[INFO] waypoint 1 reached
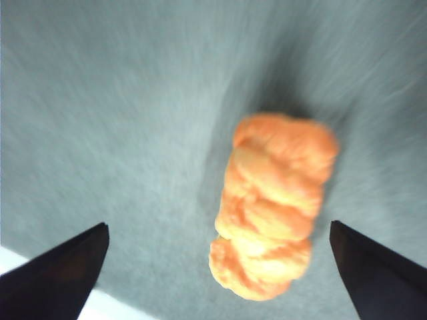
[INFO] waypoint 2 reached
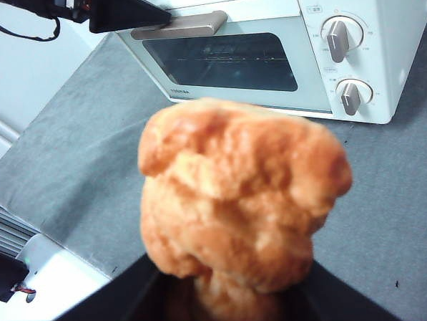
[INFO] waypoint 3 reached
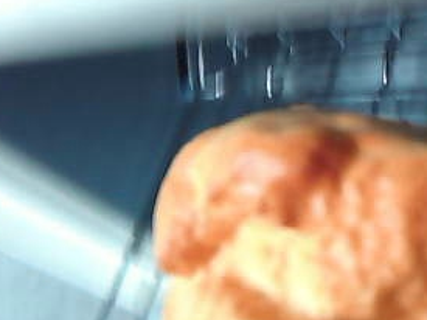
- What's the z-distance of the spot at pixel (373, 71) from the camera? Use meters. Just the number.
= 0.276
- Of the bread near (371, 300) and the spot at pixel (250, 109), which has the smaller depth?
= bread near (371, 300)
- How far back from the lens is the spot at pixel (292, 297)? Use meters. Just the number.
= 0.071
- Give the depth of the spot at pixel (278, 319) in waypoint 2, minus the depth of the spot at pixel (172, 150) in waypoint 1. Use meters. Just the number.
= -0.126
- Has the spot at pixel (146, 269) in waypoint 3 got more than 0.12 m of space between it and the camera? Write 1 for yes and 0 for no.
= 1
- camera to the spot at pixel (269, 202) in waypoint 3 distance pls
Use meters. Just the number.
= 0.072
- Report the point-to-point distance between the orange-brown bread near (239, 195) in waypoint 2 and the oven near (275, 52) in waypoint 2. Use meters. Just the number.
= 0.310
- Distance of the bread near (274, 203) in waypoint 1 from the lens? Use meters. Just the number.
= 0.155
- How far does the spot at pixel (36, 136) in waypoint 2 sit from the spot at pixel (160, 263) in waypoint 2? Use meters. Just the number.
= 0.821
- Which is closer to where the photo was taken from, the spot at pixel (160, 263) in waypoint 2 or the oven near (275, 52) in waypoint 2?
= spot at pixel (160, 263) in waypoint 2
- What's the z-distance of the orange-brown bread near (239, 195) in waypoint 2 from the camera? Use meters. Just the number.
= 0.071
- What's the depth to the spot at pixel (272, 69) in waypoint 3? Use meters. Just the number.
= 0.307
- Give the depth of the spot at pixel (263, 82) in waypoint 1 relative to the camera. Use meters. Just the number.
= 0.186
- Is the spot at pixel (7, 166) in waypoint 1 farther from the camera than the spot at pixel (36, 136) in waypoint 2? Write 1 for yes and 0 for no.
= 0
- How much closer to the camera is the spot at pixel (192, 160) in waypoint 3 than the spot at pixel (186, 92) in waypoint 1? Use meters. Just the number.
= 0.116
